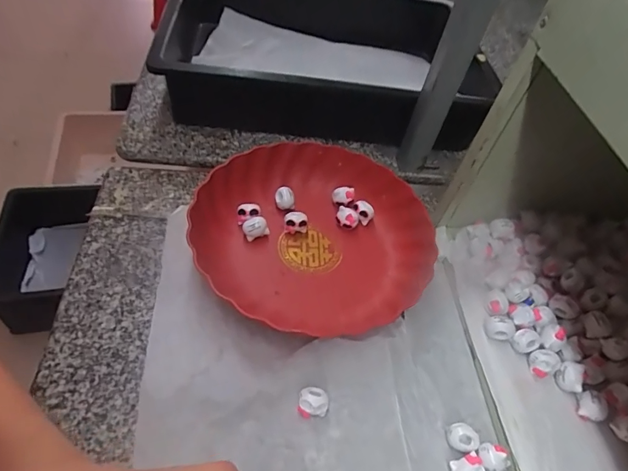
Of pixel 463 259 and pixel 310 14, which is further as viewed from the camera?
pixel 310 14

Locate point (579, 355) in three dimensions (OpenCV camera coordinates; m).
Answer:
(0.246, 0.111, 0.388)

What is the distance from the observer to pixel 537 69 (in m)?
0.35

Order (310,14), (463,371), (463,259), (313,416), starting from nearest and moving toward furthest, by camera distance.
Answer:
(313,416) → (463,371) → (463,259) → (310,14)

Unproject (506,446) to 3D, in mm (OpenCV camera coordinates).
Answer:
(161, 176, 351)

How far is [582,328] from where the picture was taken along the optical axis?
0.41 metres

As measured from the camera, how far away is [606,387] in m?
0.38

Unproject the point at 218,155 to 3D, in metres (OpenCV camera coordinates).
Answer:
(-0.122, -0.103, 0.538)

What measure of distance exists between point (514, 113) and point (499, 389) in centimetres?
24.9

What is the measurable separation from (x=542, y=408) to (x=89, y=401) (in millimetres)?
382

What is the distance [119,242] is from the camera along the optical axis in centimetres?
43.5

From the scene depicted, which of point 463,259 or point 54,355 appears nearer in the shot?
point 54,355

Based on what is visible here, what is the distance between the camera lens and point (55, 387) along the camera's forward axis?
337 millimetres

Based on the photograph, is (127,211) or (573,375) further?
(127,211)

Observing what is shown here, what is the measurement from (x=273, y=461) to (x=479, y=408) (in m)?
0.19

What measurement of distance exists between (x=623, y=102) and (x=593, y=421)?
10.64 inches

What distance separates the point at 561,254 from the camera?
0.45m

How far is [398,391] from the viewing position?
1.223 feet

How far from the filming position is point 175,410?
1.073 feet

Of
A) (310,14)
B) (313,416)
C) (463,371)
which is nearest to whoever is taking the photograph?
(313,416)

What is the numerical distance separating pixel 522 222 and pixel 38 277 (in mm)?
1277

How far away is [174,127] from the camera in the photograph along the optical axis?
0.56 m

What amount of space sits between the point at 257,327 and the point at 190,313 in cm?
6.4
